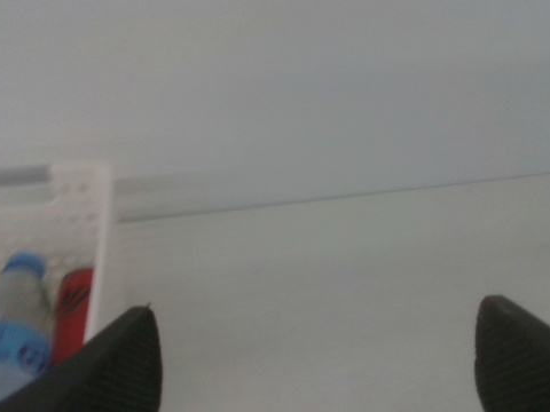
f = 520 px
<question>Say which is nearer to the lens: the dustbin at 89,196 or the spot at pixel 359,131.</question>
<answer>the dustbin at 89,196</answer>
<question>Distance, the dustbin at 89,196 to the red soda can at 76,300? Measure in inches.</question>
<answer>approximately 3.7 in</answer>
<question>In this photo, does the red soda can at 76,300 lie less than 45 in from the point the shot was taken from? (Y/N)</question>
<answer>Y</answer>
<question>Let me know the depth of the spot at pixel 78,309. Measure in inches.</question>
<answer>approximately 18.3 in</answer>
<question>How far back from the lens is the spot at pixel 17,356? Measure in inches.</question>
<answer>approximately 14.3 in</answer>
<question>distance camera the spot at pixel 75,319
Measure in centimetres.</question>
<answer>approximately 45.5 cm</answer>
